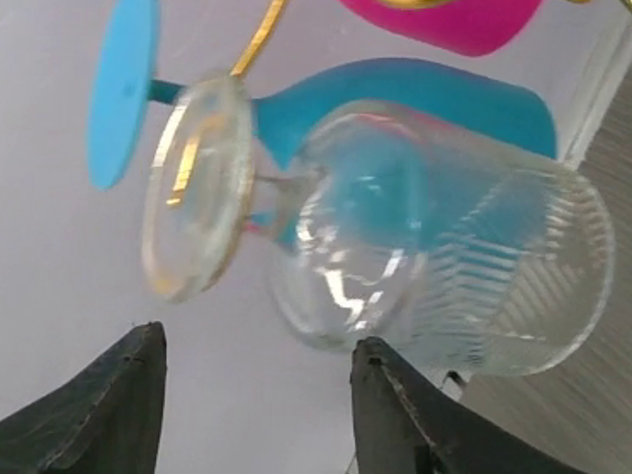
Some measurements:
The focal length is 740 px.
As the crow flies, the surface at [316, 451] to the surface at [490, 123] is 0.449 metres.
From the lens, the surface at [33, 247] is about 0.485 metres away.
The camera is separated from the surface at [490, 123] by 0.287 metres.
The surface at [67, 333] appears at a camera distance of 0.520 metres.
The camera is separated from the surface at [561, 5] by 0.569 metres.
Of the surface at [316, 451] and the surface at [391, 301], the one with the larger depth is the surface at [316, 451].
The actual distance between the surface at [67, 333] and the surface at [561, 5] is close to 0.440 metres.
